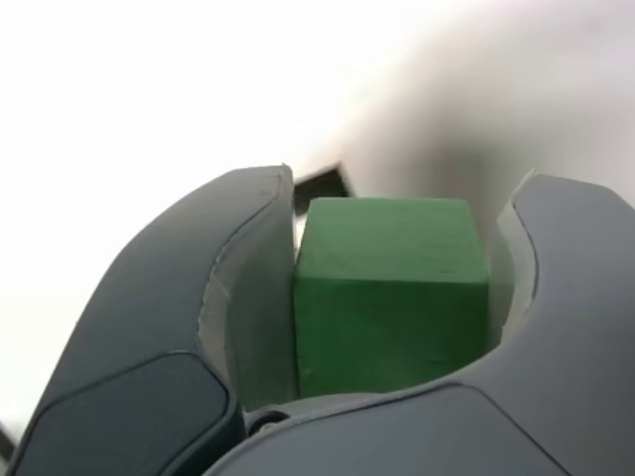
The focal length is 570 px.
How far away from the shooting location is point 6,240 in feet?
0.97

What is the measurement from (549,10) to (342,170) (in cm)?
11.0

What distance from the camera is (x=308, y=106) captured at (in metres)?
0.26

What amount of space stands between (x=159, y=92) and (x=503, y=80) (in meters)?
0.15

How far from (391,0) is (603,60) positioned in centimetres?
9.4

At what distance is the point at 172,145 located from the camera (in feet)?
0.88

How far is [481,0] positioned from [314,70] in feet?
0.24

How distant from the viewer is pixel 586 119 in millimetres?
254

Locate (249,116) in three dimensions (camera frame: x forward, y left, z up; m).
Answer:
(0.260, 0.032, 0.056)

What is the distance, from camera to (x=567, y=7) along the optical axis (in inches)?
9.23

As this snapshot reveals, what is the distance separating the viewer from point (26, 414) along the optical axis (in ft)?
1.15

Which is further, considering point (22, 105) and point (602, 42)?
point (22, 105)

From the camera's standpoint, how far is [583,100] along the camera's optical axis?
0.823 feet

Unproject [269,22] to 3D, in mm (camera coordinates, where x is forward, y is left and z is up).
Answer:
(242, 21, 93)

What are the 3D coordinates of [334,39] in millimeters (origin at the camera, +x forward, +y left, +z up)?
(244, -7, 86)

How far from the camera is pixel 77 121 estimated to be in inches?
10.42

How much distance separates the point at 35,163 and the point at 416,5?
0.642 ft

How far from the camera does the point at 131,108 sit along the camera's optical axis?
261 millimetres

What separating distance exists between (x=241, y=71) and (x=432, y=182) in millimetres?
102
